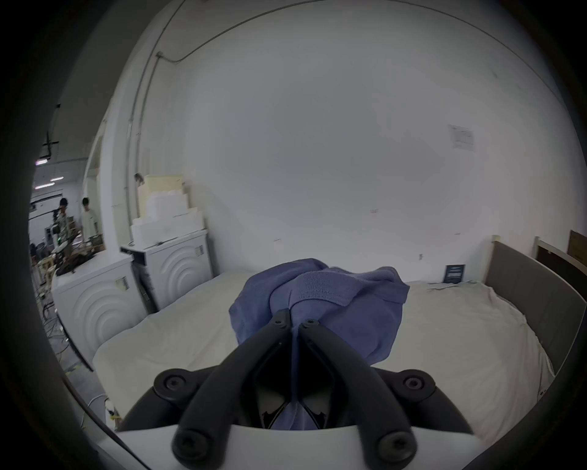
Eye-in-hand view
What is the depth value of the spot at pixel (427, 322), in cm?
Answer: The distance from the camera to the spot at pixel (427, 322) is 57.3 cm.
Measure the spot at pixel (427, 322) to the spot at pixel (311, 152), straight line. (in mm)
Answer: Measured in 3D, the distance from the spot at pixel (427, 322) to the spot at pixel (311, 152) is 1145 mm.
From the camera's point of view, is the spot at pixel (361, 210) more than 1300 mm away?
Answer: no
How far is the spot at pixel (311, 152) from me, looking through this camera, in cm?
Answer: The spot at pixel (311, 152) is at a depth of 101.5 cm.
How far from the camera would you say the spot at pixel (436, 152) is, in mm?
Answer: The camera sees the spot at pixel (436, 152) at a depth of 745 mm.
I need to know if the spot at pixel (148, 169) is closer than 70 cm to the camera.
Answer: no
